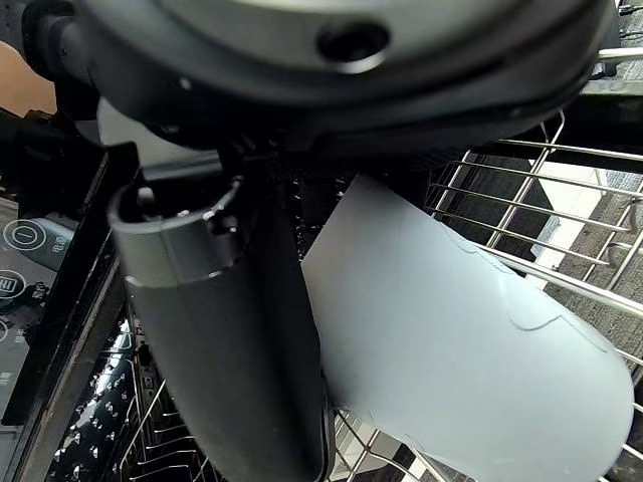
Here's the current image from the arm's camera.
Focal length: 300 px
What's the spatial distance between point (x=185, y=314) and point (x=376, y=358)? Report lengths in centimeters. About 6.2 cm.
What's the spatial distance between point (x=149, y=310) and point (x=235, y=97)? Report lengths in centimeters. About 4.4 cm.
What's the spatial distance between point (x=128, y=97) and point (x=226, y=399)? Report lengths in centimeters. About 6.4 cm.
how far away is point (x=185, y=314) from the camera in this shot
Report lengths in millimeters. About 61 mm.
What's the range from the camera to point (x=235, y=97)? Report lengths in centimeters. About 4.8 cm.
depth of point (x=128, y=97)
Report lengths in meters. About 0.050 m.
